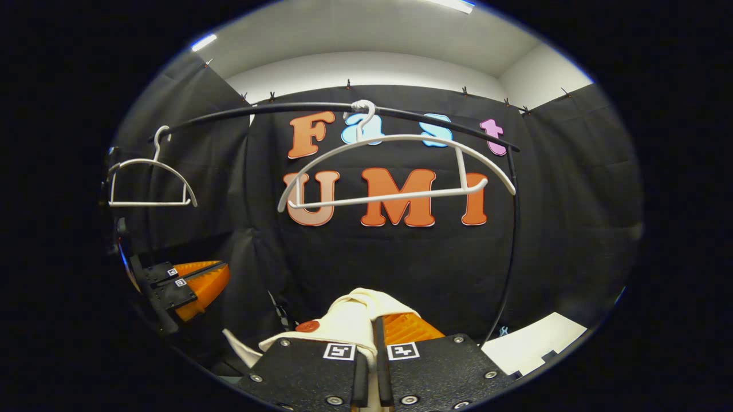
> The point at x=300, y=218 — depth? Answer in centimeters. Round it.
89 centimeters.
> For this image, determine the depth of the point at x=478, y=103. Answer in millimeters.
950 millimeters.
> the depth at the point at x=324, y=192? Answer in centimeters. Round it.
95 centimeters.
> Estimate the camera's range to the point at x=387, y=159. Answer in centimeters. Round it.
95 centimeters.
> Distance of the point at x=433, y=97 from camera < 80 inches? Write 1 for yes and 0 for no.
1
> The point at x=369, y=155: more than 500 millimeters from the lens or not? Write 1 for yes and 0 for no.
1
